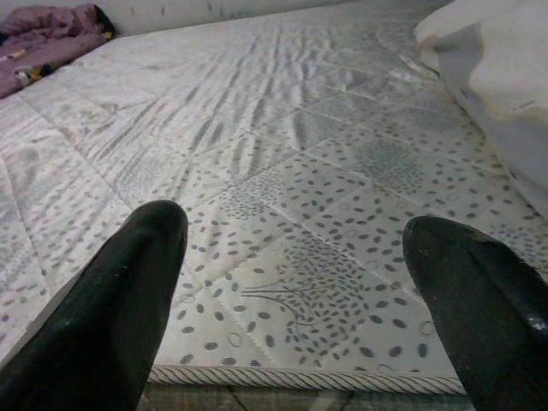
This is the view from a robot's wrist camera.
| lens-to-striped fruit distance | not in the image |
